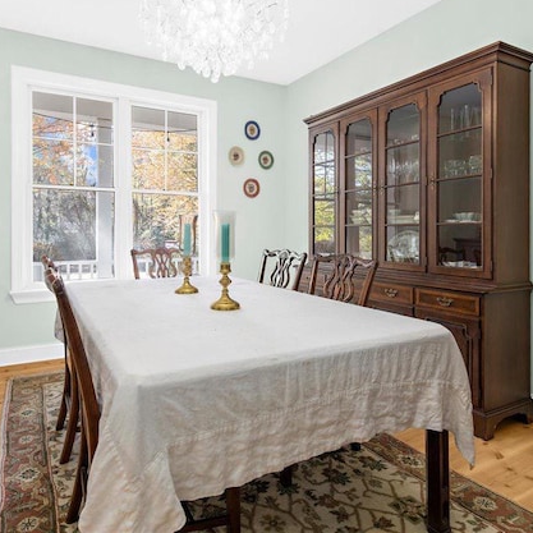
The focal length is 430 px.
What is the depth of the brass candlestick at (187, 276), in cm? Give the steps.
Edge pixels: (186, 255), (186, 294)
Actual size ≈ 20.2 cm
Apparent size = 294 - 255 = 39 px
Depth = focal length * actual size / apparent size = 430 * 20.2 / 39 = 222.7 cm
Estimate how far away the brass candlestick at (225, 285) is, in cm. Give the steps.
Edge pixels: (225, 262), (225, 311)
Actual size ≈ 19.9 cm
Apparent size = 311 - 262 = 49 px
Depth = focal length * actual size / apparent size = 430 * 19.9 / 49 = 174.6 cm
